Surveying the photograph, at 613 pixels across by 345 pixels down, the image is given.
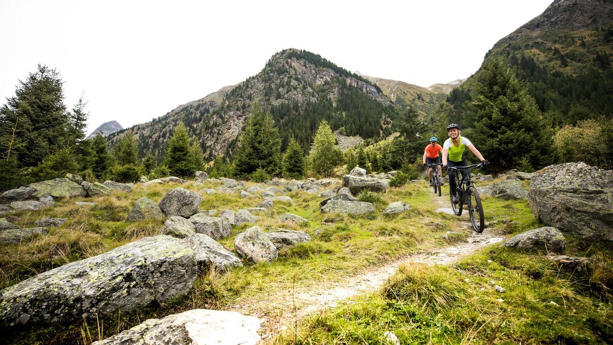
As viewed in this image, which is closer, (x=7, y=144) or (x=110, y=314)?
(x=110, y=314)

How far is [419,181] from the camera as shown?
22.3 meters

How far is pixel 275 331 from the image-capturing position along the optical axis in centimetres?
236

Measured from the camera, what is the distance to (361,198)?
40.5 feet

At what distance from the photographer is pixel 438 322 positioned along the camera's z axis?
8.21ft

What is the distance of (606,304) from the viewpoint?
258 cm

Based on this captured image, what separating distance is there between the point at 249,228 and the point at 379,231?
14.7 feet

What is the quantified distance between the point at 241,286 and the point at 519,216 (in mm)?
10142

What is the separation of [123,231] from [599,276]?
10630mm

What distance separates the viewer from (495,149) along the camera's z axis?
65.4 feet

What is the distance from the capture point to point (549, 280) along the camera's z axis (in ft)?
10.6

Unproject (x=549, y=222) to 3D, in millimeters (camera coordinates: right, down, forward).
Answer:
(6277, 1295, 5480)

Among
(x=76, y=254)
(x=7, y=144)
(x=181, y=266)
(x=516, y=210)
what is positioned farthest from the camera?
(x=7, y=144)

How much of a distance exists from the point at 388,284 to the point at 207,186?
56.5 ft

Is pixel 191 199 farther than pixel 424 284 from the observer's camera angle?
Yes

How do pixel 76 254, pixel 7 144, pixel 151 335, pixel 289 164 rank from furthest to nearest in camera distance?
pixel 289 164 > pixel 7 144 > pixel 76 254 > pixel 151 335

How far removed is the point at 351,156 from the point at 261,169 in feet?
68.6

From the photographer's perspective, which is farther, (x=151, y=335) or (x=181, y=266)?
(x=181, y=266)

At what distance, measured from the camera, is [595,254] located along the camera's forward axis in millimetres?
3846

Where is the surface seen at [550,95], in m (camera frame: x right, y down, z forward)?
(78.69, -24.99, 68.44)

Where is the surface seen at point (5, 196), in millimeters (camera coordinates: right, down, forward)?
(-13779, 1085, 9695)

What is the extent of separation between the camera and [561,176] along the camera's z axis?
6.35m

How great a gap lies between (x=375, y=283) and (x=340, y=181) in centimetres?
2154
